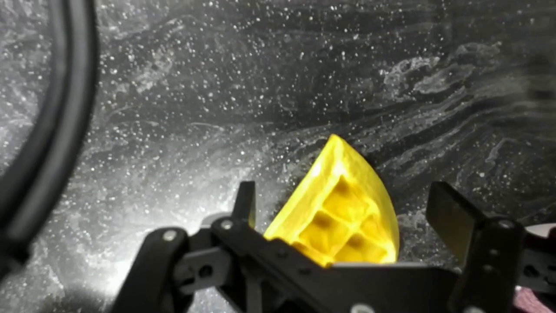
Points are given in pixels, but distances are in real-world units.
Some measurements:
Any idea how far the spot at (315, 155) is from the spot at (94, 178)? A rough figure will do.
=> 15 cm
Any idea how far the spot at (424, 228) is from the spot at (117, 138)? A rough figure will do.
=> 20 cm
Any idea how far the spot at (391, 89) is from the spot at (166, 233)? A rough figure will do.
=> 13 cm
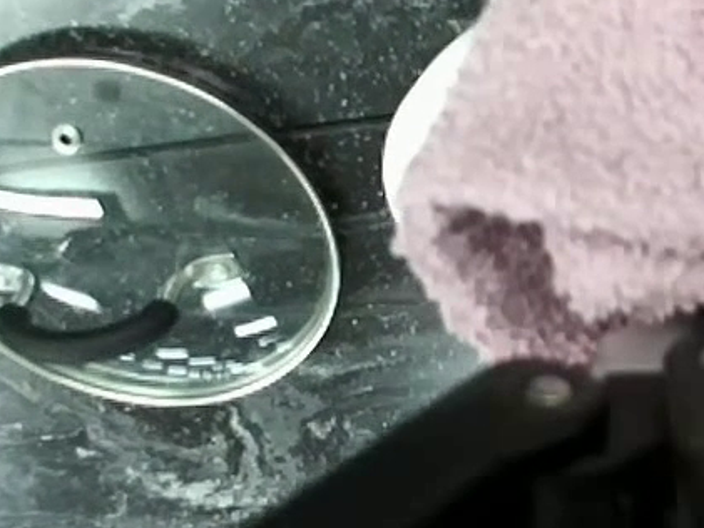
Any idea how far the spot at (64, 396) is from the spot at (420, 465)? A rough figure will do.
=> 48 cm
Any idea how far the spot at (92, 480) is from the spot at (86, 229)? A rough figure will do.
=> 15 cm
Any idea how far the spot at (367, 358) is from the spot at (271, 214)? A rough figure will do.
=> 8 cm
